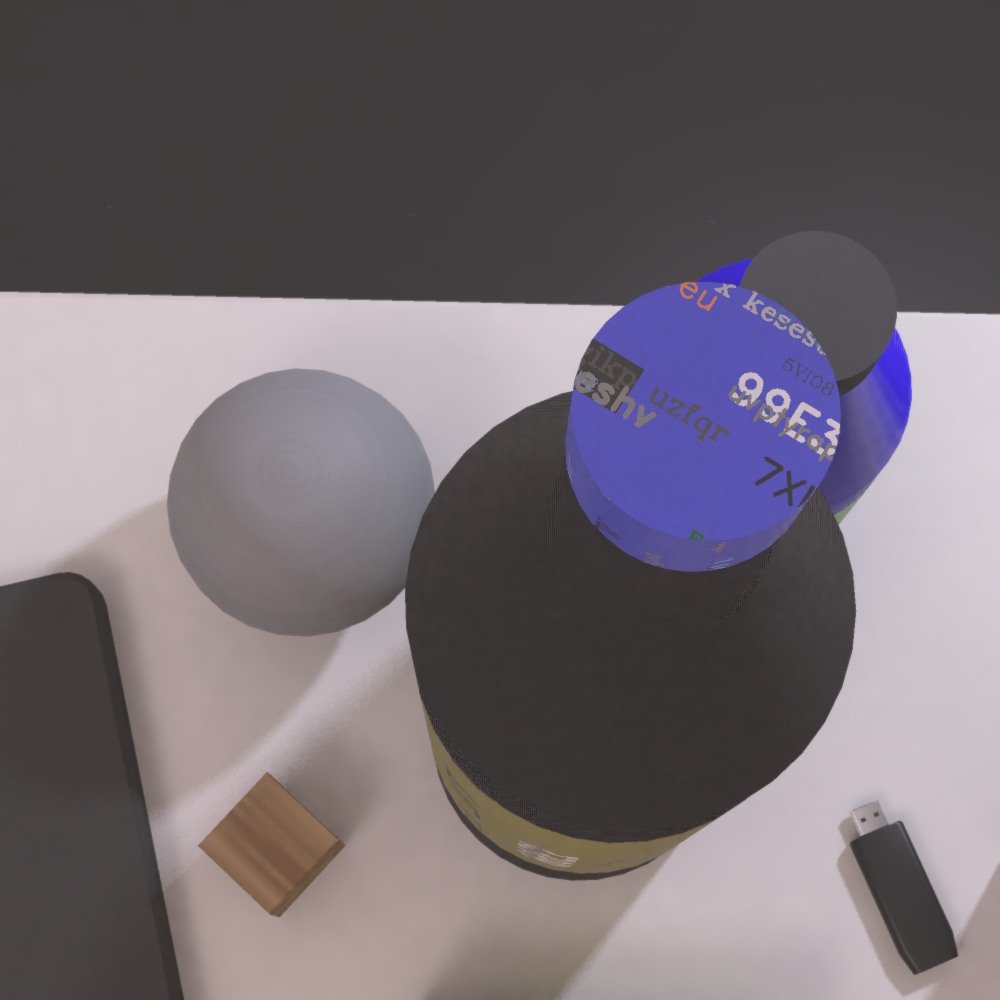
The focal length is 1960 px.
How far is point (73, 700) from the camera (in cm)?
50.0
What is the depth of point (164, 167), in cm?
124.6
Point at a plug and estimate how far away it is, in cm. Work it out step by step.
Position in the image: (901, 890)
Opposite edges: (863, 806), (936, 965)
Apparent span = √((936 − 863)² + (965 − 806)²) = 175 px
Physical span ≈ 4.3 cm
Distance from the camera = focal length × physical span / apparent span = 1960 × 4.3 / 175 = 48.2 cm
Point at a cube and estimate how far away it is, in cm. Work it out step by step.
Position in the image: (271, 845)
Opposite edges: (232, 809), (310, 882)
Apparent span = √((310 − 232)² + (882 − 809)²) = 107 px
Physical span ≈ 2.7 cm
Distance from the camera = focal length × physical span / apparent span = 1960 × 2.7 / 107 = 49.5 cm
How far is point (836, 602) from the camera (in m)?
0.317
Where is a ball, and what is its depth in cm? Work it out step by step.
Position in the image: (299, 501)
Opposite edges: (256, 628), (337, 374)
Apparent span = √((337 − 256)² + (628 − 374)²) = 267 px
Physical span ≈ 6.5 cm
Distance from the camera = focal length × physical span / apparent span = 1960 × 6.5 / 267 = 47.7 cm
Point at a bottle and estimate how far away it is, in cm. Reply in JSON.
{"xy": [637, 588], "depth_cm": 24.8}
